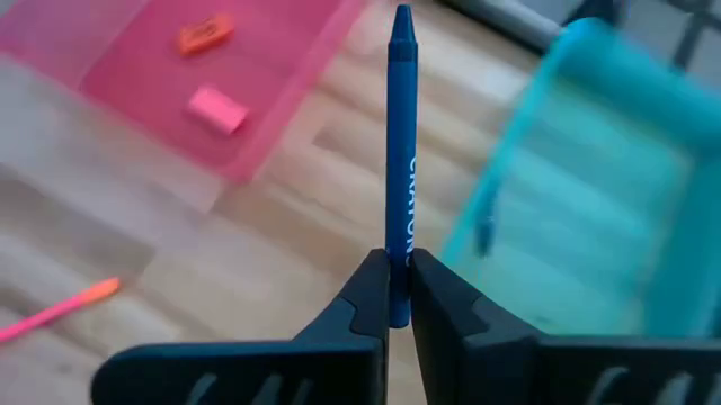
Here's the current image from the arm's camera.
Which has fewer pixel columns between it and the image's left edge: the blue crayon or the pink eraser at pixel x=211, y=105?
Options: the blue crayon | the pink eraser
the pink eraser
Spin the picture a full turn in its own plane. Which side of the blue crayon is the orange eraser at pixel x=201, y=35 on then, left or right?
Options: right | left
left
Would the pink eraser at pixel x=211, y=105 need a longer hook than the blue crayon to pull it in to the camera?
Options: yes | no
yes
